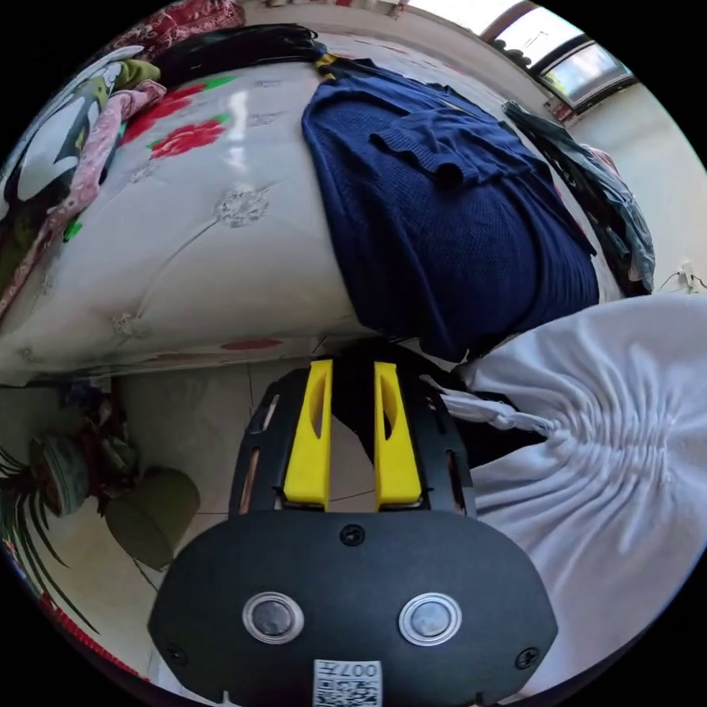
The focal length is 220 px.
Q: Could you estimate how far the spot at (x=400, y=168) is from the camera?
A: 16.6cm
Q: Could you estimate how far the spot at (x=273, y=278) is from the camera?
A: 13.9cm
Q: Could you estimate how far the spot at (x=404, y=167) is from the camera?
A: 16.8cm
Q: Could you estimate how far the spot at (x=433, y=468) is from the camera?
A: 6.6cm
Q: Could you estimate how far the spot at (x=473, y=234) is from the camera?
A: 18.0cm
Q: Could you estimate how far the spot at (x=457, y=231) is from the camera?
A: 17.6cm
